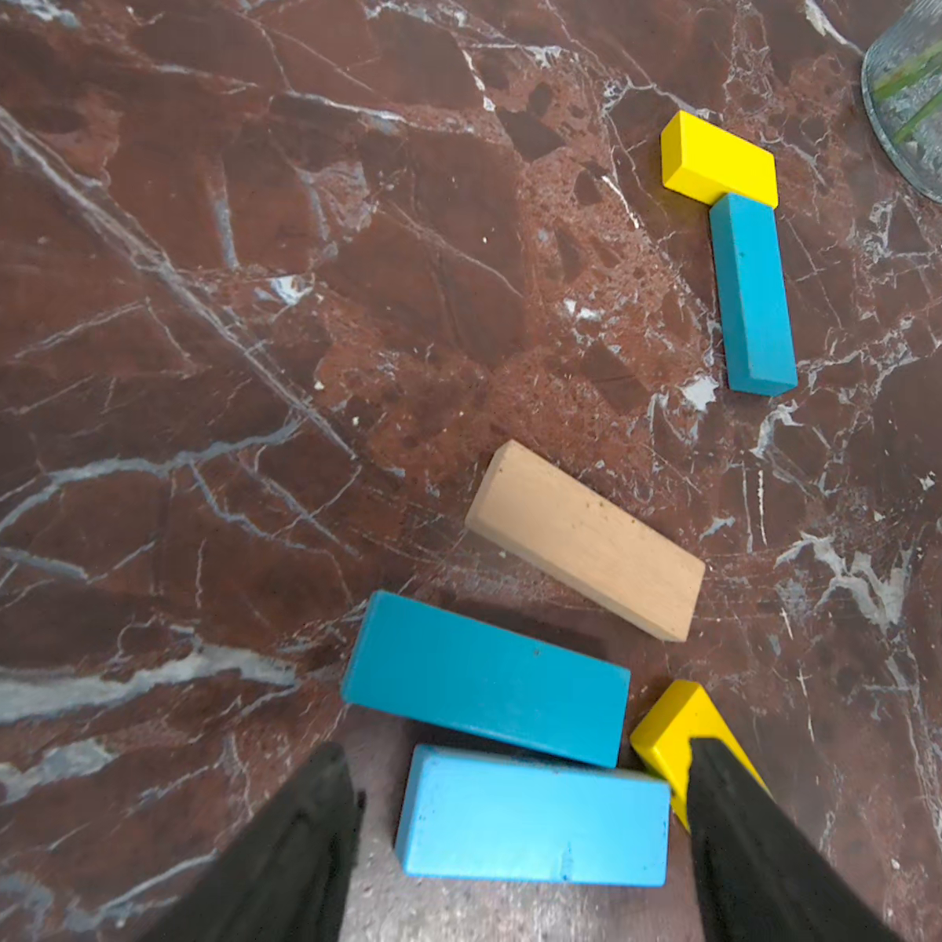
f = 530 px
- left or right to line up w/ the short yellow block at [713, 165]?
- Right
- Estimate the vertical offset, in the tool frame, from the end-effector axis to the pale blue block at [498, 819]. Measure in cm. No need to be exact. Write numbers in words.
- Down by seven centimetres
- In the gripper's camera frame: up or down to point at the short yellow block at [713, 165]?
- Up
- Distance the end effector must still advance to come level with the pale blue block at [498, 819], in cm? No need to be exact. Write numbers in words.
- Three centimetres
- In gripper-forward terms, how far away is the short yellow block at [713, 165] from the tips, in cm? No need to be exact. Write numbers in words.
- Twenty-two centimetres
